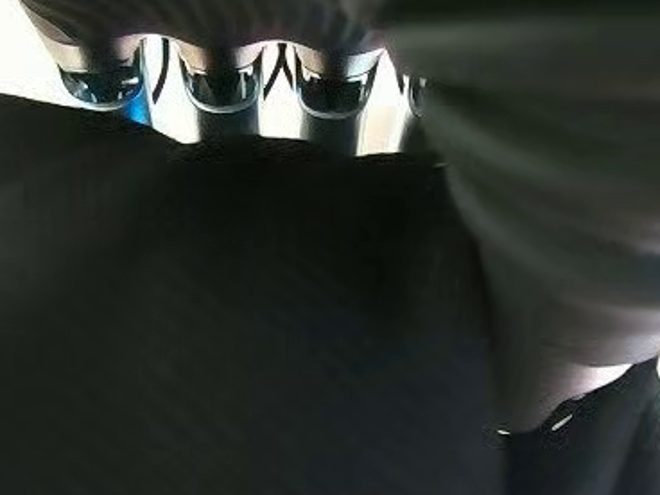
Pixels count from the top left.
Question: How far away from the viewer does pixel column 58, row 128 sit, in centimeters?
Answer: 8.3 cm

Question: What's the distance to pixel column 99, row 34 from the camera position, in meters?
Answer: 0.082 m

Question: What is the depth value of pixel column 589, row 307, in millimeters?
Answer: 69 mm

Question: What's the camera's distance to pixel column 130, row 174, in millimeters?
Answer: 78 mm

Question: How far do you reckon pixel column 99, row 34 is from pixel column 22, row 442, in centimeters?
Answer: 5.7 cm

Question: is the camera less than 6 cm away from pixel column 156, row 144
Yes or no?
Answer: no

